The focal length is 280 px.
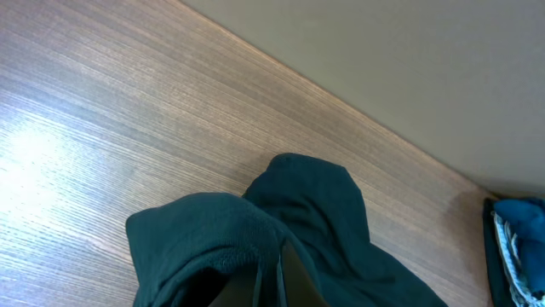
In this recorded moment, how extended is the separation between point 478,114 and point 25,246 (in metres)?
0.625

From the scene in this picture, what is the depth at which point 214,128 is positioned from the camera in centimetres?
39.8

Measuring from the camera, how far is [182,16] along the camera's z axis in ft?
1.462

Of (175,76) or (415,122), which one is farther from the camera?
(415,122)

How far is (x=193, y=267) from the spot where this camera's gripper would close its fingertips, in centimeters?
2.9

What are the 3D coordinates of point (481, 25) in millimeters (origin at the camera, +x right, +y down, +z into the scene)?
(252, -156, 330)

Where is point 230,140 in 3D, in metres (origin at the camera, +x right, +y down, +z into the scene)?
(-0.062, -0.020, 0.401)

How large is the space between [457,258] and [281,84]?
0.451 meters

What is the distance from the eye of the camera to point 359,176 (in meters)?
0.476

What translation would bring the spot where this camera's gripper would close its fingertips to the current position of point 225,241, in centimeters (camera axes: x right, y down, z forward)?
(-1.6, -0.3, 0.1)

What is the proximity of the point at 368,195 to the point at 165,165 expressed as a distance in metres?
0.326

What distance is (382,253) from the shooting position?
417 mm

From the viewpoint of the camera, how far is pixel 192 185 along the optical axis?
356 millimetres

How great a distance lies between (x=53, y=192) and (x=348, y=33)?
0.423 m

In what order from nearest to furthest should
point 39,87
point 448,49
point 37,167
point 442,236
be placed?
1. point 37,167
2. point 39,87
3. point 448,49
4. point 442,236

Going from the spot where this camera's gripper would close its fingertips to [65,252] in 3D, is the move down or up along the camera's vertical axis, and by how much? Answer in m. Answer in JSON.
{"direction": "down", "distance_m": 0.067}

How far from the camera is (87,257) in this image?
0.286 m

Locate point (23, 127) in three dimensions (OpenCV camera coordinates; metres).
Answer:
(-0.278, -0.030, 0.304)

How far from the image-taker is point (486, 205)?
579 millimetres

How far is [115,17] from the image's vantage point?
39.7cm

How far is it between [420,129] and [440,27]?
0.713ft

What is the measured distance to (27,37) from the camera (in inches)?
13.34

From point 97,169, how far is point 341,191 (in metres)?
0.328

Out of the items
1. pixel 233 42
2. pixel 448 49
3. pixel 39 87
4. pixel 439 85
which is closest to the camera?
pixel 39 87

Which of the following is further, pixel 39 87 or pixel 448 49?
pixel 448 49

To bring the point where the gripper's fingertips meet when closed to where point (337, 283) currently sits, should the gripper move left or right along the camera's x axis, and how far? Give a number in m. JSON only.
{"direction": "right", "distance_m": 0.086}

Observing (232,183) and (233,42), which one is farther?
(233,42)
